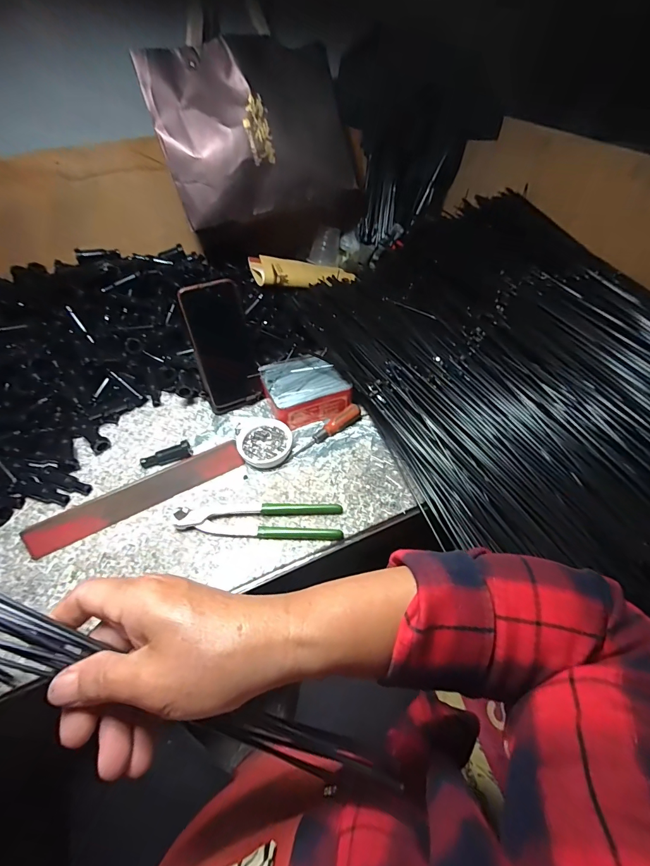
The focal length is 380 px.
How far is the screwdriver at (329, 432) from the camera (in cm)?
53.2
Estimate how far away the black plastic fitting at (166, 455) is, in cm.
51.3
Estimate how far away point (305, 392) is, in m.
0.548
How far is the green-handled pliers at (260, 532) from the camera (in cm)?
45.3
